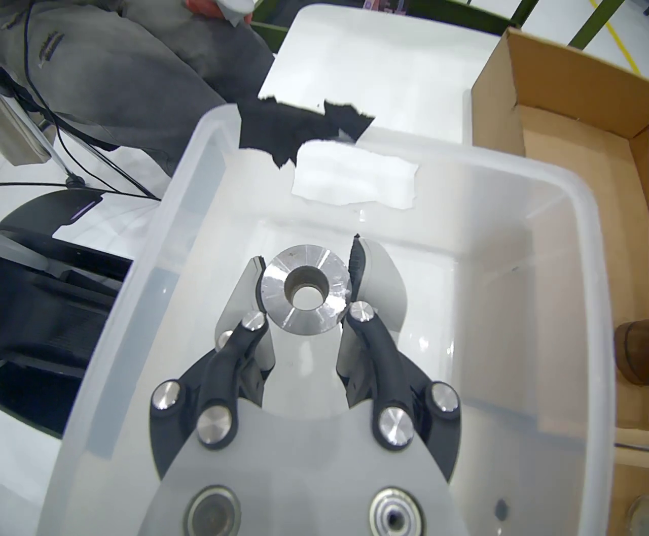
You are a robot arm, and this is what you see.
**Question:** Camera-to-surface at 183,106 range?
a) 358 mm
b) 233 mm
**Answer:** a) 358 mm

**Question:** Which is the more distant of the surface at 272,21 and the surface at 557,262?
a) the surface at 557,262
b) the surface at 272,21
**Answer:** b) the surface at 272,21

**Question:** How far apart are the surface at 361,77 and the surface at 272,21 in real space, point to point?
a) 799 mm
b) 375 mm
c) 547 mm
**Answer:** c) 547 mm

**Question:** Along the viewing direction, how far away is the surface at 361,77?
a) 58 mm
b) 125 mm
c) 268 mm
**Answer:** c) 268 mm

**Question:** What's the distance from my viewpoint to the surface at 94,399?
a) 37 mm
b) 79 mm
c) 54 mm
**Answer:** b) 79 mm

**Question:** What depth would a depth sensor at the camera report for the surface at 482,343?
a) 154 mm
b) 220 mm
c) 109 mm
d) 312 mm
**Answer:** a) 154 mm

**Question:** For this image, determine the depth of the surface at 536,313.
a) 254 mm
b) 54 mm
c) 550 mm
d) 117 mm
**Answer:** d) 117 mm

